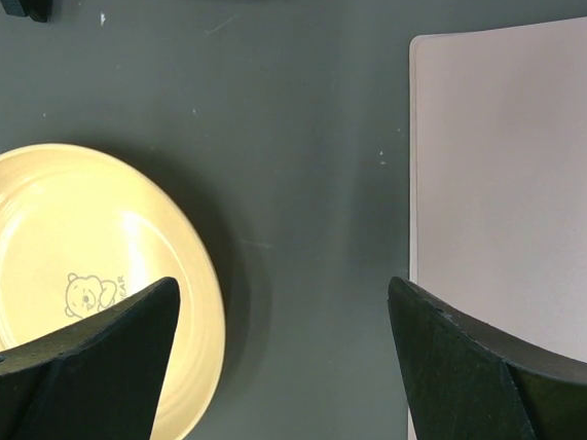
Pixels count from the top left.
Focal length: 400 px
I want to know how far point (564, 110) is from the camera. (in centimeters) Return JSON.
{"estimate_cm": 19.2}
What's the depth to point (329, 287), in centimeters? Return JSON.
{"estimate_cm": 23.0}
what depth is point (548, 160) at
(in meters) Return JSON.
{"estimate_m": 0.196}
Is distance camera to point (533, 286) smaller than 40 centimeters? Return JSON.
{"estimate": true}
